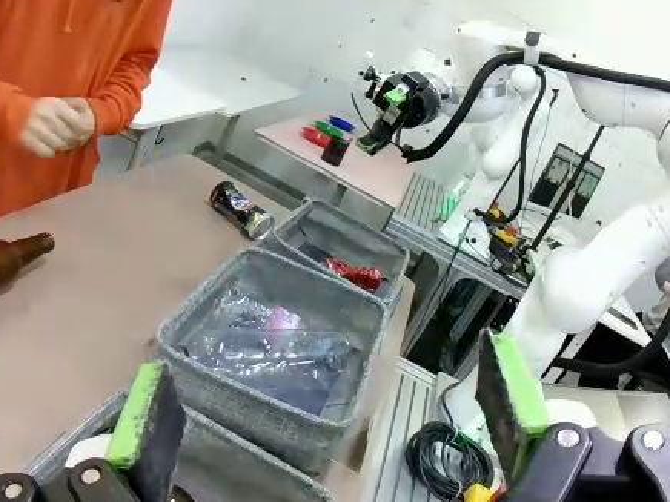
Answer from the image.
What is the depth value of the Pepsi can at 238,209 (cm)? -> Around 101 centimeters
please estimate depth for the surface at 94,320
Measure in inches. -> Around 25 inches
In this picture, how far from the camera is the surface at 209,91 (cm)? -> Around 193 centimeters
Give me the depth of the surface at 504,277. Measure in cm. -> Around 194 centimeters
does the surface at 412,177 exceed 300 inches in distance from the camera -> No
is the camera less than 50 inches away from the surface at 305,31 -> No
